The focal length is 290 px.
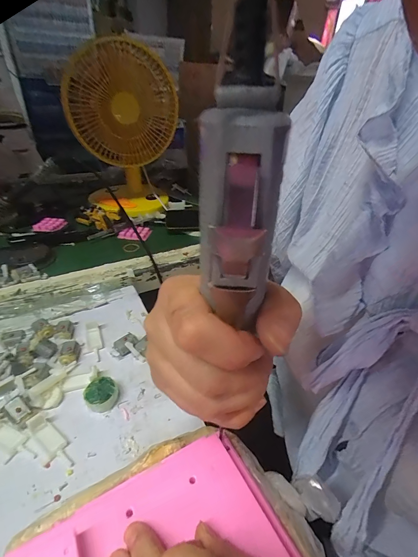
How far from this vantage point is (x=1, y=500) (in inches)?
9.23

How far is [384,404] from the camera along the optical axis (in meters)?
0.18

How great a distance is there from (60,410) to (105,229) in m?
0.38

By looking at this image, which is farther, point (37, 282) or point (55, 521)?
point (37, 282)

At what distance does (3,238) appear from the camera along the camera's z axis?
56.9 centimetres

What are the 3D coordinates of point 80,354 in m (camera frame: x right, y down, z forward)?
(-0.158, 0.094, 0.353)

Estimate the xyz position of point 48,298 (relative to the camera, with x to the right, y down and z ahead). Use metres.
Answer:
(-0.237, 0.029, 0.425)

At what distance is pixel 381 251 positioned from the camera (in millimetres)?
180

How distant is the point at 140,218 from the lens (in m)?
0.64

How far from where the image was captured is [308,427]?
23.3cm

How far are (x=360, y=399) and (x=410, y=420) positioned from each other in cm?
3.8

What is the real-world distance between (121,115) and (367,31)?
19.19 inches

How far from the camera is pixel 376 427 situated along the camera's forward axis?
189 mm

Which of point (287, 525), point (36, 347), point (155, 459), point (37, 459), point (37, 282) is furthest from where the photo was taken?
point (37, 282)

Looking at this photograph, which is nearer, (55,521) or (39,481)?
(55,521)

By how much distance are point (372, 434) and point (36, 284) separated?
17.90 inches

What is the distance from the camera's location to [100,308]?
1.390 ft

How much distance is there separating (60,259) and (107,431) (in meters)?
0.36

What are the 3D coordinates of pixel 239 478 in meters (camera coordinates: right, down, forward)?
(0.023, 0.147, 0.211)

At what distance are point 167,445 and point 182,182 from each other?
71.4 cm

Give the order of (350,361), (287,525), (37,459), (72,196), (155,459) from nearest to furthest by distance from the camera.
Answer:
(350,361) → (287,525) → (155,459) → (37,459) → (72,196)

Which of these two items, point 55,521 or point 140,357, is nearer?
point 55,521

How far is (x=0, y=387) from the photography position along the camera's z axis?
29.3cm
